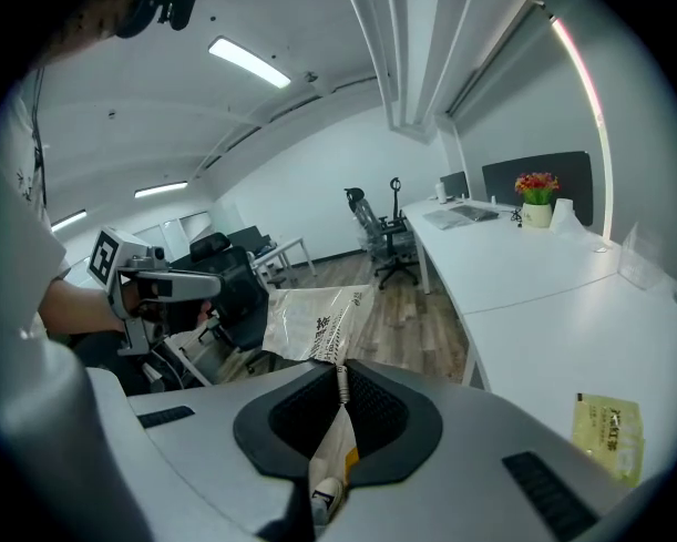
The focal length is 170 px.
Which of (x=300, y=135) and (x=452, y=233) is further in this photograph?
(x=300, y=135)

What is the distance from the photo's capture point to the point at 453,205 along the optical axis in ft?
3.70

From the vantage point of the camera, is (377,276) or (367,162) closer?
(377,276)

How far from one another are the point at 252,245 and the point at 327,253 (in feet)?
5.29

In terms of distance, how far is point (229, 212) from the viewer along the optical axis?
384.0 centimetres

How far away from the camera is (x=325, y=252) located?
354.4cm

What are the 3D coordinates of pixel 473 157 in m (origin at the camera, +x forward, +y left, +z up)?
(1.297, -1.417, 1.221)

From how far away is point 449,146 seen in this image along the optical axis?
60.70 inches

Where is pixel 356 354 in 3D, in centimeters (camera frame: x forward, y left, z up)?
(114.0, -12.8, -60.7)

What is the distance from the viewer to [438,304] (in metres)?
1.29

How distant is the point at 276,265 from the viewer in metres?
4.19

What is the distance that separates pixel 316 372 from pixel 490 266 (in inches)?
16.90

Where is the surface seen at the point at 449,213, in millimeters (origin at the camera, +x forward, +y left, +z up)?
(842, -638, 340)

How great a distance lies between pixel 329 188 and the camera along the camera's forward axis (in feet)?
9.71

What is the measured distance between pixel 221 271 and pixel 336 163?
2.61 meters

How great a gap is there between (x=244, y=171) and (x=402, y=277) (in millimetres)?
4019

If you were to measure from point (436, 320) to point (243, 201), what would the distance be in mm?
4426

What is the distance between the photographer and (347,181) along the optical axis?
2.81 meters

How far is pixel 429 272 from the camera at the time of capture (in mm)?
1821

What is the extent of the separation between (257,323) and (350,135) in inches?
123.39

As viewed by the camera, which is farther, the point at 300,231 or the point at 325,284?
the point at 300,231

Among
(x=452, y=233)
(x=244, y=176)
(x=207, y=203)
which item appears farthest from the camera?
(x=207, y=203)

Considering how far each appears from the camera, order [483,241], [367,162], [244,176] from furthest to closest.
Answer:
[244,176] → [367,162] → [483,241]
